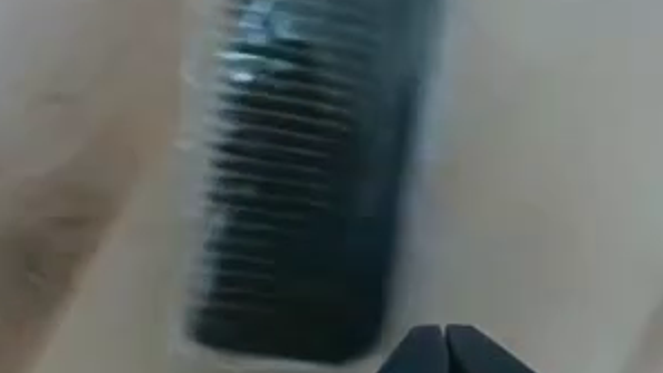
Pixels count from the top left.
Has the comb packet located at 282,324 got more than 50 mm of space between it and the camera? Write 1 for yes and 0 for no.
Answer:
1
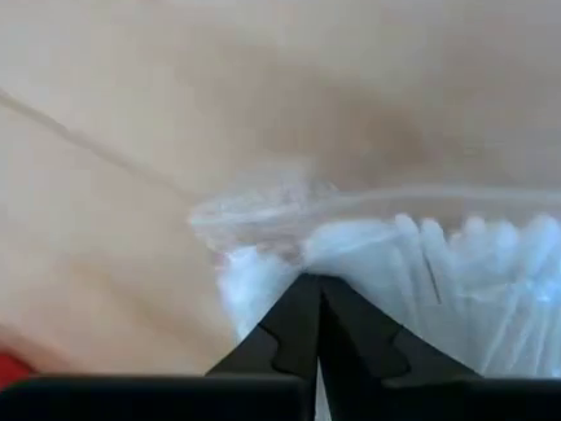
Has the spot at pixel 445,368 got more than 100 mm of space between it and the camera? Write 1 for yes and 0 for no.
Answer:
0
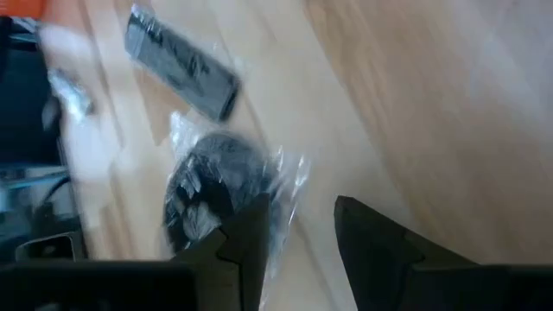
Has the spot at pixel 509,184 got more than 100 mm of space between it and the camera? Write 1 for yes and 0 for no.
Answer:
0
